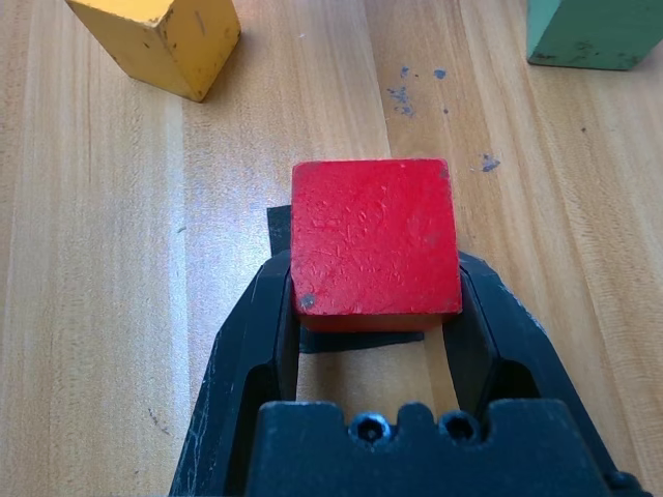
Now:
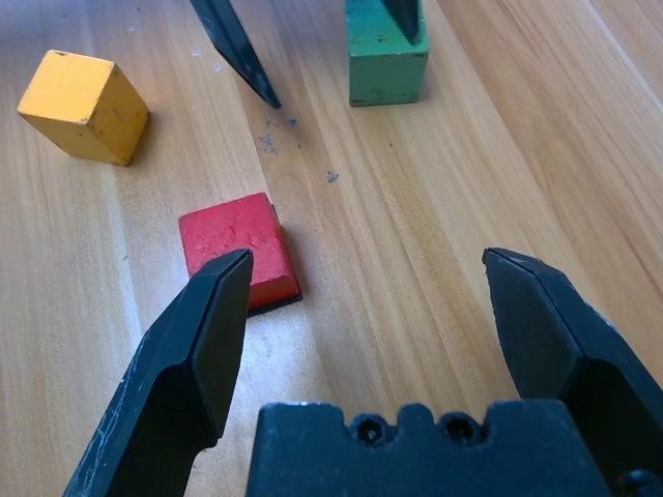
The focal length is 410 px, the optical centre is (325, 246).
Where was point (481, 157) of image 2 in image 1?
out of view
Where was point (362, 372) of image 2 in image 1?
hidden
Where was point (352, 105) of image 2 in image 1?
[532, 61]
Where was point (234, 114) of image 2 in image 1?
[357, 51]
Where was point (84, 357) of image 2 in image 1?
[108, 360]
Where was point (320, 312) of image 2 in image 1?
hidden
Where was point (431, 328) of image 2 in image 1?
[618, 425]
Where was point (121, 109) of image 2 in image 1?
[207, 17]
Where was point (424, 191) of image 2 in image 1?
[628, 208]
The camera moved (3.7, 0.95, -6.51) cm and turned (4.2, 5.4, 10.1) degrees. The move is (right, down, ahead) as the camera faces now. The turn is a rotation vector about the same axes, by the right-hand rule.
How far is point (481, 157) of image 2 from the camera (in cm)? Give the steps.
Match in image 1: out of view, so can't triangulate
Estimated depth ≈ 22.2 cm
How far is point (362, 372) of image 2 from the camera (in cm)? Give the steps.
Match in image 1: hidden, so can't triangulate
Estimated depth ≈ 18.8 cm
